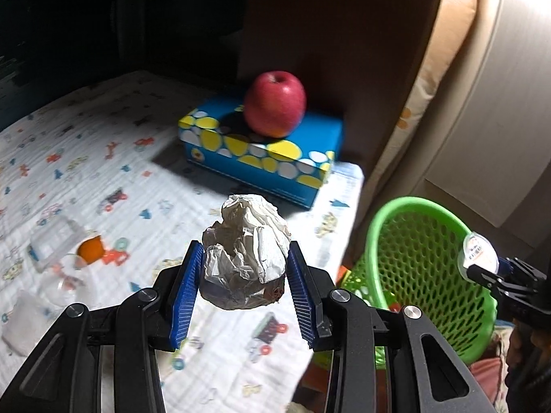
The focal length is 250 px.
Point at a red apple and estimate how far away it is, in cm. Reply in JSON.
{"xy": [275, 101], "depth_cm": 28.8}
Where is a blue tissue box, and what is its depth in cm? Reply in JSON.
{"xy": [291, 166], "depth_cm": 31.0}
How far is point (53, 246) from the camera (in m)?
0.27
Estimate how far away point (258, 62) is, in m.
0.42
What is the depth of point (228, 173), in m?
0.38
